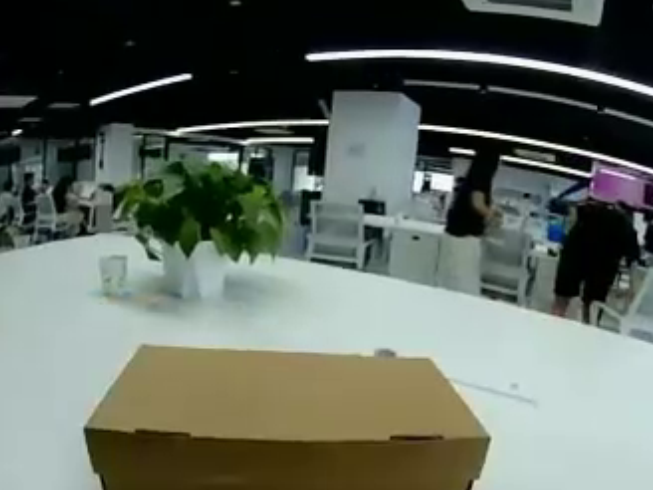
point (397,104) camera depth	571 centimeters
nearest to cam (point (32,371)|point (48,110))	point (32,371)
depth reading for point (596,389)	57 centimeters
farther item, point (273,487) vs point (516,234)	point (516,234)
point (371,50) depth estimate	399 centimeters
